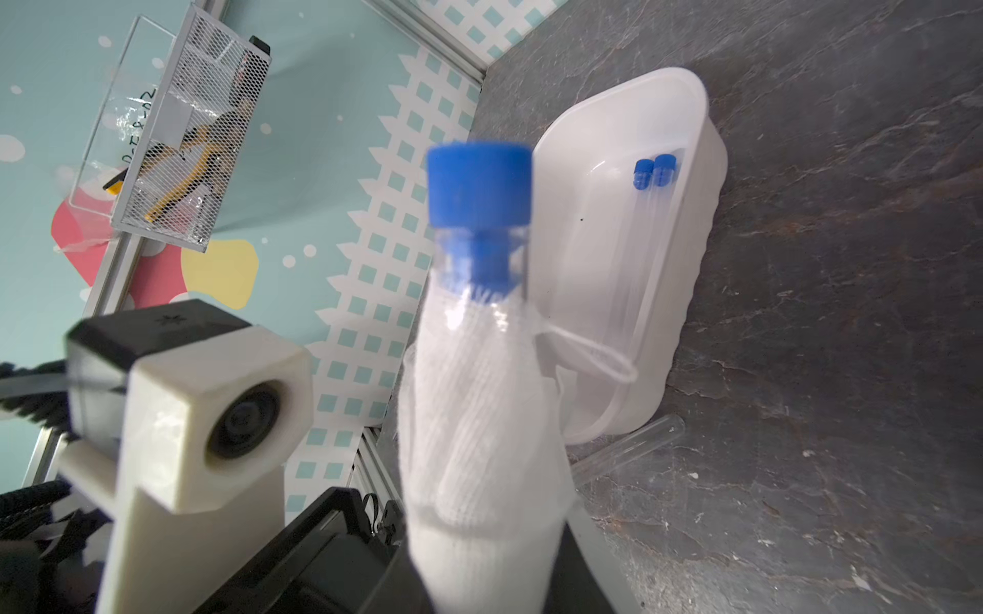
<question>Ignore everything else; how wide is the held test tube located at (481, 249)?</question>
<answer>0.6 inches</answer>
<question>Compare the depth of the loose tube located at (633, 443) and the held test tube located at (481, 249). Which is farther?
1. the held test tube
2. the loose tube</question>
<answer>2. the loose tube</answer>
<question>Quick one: depth of the desk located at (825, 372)?
1. 3.2 inches
2. 7.0 inches
3. 2.1 inches
4. 4.7 inches</question>
<answer>2. 7.0 inches</answer>
